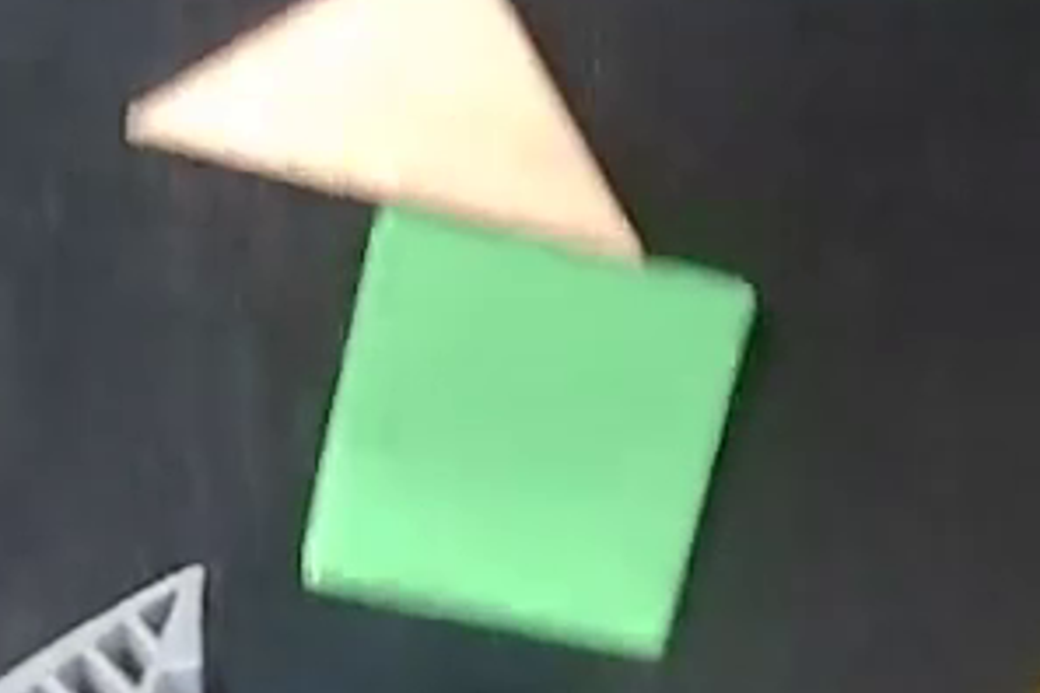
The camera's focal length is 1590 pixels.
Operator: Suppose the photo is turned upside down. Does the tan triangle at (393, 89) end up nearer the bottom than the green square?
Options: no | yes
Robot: yes
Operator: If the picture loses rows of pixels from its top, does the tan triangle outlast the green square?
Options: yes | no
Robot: no
